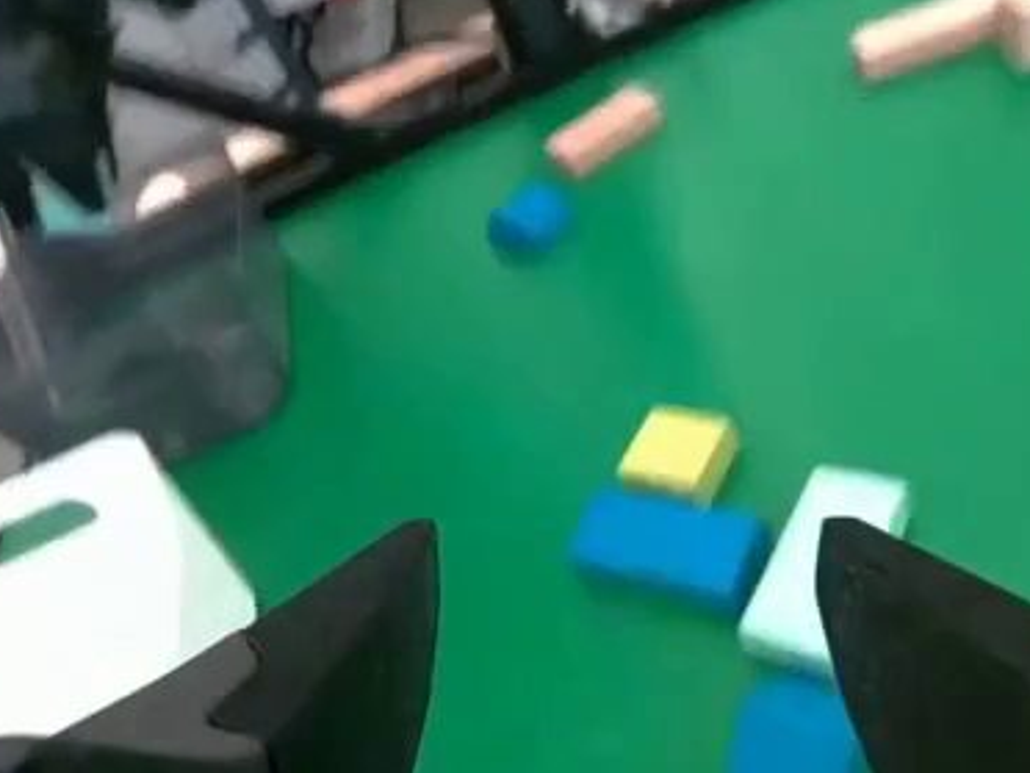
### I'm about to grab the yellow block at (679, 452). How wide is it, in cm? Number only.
3.5

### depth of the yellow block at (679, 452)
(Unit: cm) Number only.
30.5

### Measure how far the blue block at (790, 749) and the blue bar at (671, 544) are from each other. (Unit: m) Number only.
0.073

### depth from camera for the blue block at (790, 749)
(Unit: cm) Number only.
23.0

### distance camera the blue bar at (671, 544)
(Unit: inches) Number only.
11.1

